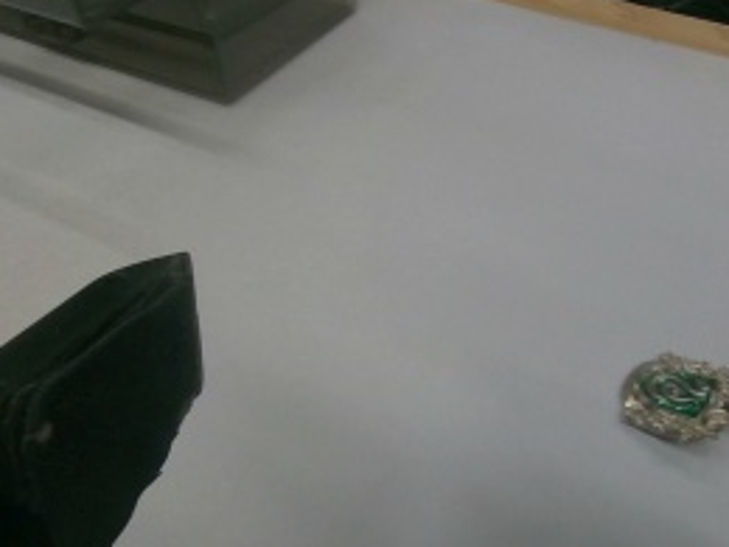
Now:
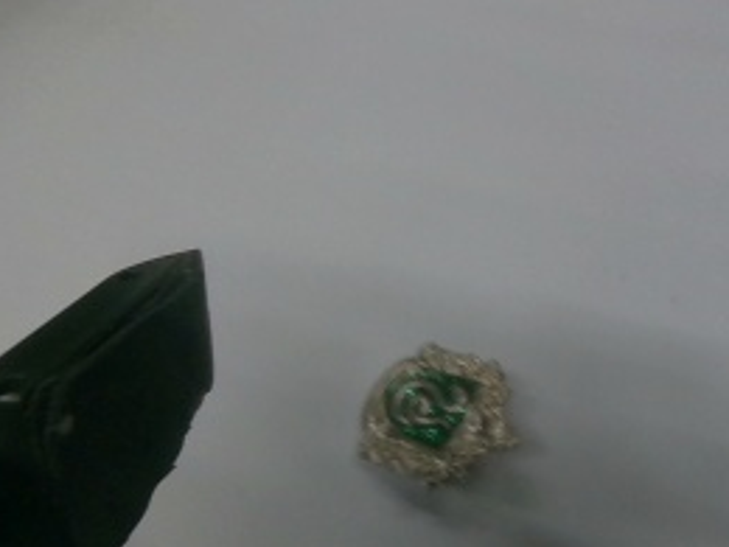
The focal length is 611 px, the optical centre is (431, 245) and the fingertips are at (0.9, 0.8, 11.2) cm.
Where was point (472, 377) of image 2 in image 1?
[708, 376]
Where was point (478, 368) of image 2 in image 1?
[712, 371]
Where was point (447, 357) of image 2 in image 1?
[684, 362]
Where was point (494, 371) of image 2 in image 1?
[725, 373]
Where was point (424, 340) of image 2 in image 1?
[662, 350]
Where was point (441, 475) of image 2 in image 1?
[696, 435]
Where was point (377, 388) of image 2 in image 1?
[631, 377]
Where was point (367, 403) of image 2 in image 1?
[624, 386]
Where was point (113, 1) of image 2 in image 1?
[387, 84]
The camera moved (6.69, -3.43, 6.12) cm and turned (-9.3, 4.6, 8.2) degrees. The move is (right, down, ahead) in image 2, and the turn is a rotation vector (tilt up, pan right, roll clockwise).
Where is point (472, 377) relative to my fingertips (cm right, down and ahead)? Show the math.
Match in image 1: (708, 376)
Lens distortion: small
Corrected for the turn = (708, 376) rotated by (9.3, -4.6, -8.2) degrees = (655, 237)
Parallax in x = 655 - 472 = 183 px
Pixels from centre = 655 - 431 = 224 px
Depth = (focal length * move right - pixels from centre * move ahead) / parallax = (611 * 6.69 - 224 * 6.12) / 183 = (4087.59 - 1370.88) / 183 = 2716.71 / 183 = 14.8 cm
Right of the camera = (x - centre x) * depth / focal length = (472 - 431) * 14.8 / 611 = 1.0 cm
Down from the camera = (y - centre y) * depth / focal length = (377 - 245) * 14.8 / 611 = 3.2 cm
Offset = (right, down, depth) - fingertips = (1.0, 3.2, 14.8) - (0.9, 0.8, 11.2) = (0.1, 2.4, 3.6) cm
If I closed now, would that point be between the fingertips? no
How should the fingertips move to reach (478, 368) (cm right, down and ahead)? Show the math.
Match in image 1: (712, 371)
Lens distortion: small
Corrected for the turn = (712, 371) rotated by (9.3, -4.6, -8.2) degrees = (658, 232)
Parallax in x = 658 - 478 = 180 px
Pixels from centre = 658 - 431 = 227 px
Depth = (focal length * move right - pixels from centre * move ahead) / parallax = (611 * 6.69 - 227 * 6.12) / 180 = (4087.59 - 1389.24) / 180 = 2698.35 / 180 = 15.0 cm
Right of the camera = (x - centre x) * depth / focal length = (478 - 431) * 15.0 / 611 = 1.2 cm
Down from the camera = (y - centre y) * depth / focal length = (368 - 245) * 15.0 / 611 = 3.0 cm
Offset = (right, down, depth) - fingertips = (1.2, 3.0, 15.0) - (0.9, 0.8, 11.2) = (0.3, 2.2, 3.8) cm
If I closed now, would that point be between the fingertips? no
